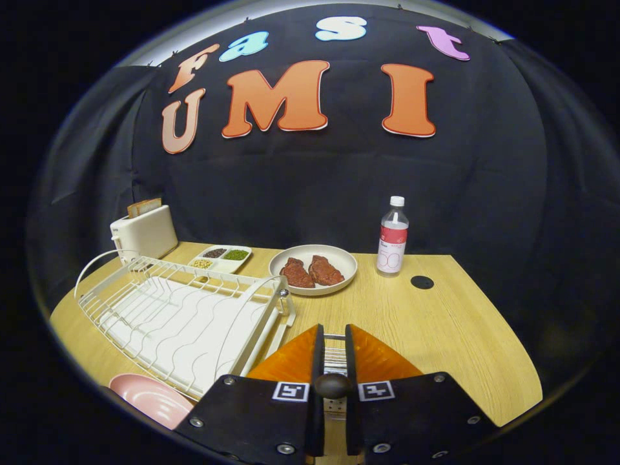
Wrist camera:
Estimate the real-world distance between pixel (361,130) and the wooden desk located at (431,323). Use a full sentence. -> A straight line from pixel (361,130) to the wooden desk located at (431,323) would be 54.3 cm long.
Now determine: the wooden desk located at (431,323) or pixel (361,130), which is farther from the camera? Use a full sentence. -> Looking at the wooden desk located at (431,323) and pixel (361,130), the one further back is pixel (361,130).
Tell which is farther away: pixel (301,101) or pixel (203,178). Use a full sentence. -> Out of pixel (301,101) and pixel (203,178), the one further from the camera is pixel (203,178).
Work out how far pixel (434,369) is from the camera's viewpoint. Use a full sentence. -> Pixel (434,369) appears at a camera distance of 18.2 cm.
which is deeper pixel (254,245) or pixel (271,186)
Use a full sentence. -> Of pixel (254,245) and pixel (271,186), the more distant from the viewpoint is pixel (254,245).
